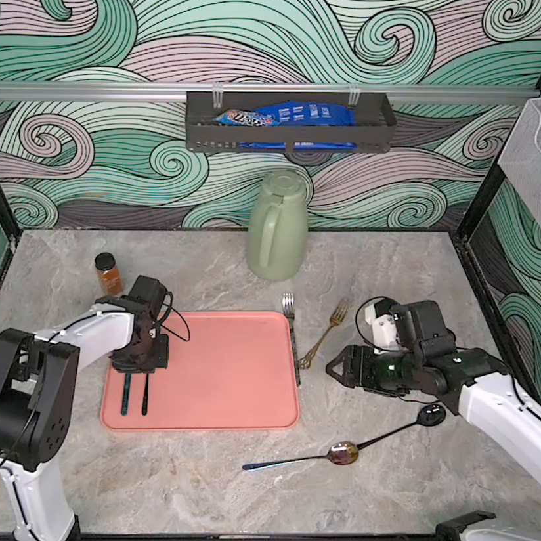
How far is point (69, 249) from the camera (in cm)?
120.0
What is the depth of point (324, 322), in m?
1.066
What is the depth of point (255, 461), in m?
0.862
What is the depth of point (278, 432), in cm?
89.7
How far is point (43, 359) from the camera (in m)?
0.544
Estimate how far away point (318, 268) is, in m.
1.164
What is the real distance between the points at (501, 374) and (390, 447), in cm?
36.8
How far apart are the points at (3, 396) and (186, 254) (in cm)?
71.5
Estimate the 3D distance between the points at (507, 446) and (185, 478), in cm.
52.3
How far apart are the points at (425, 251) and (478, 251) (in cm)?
16.5
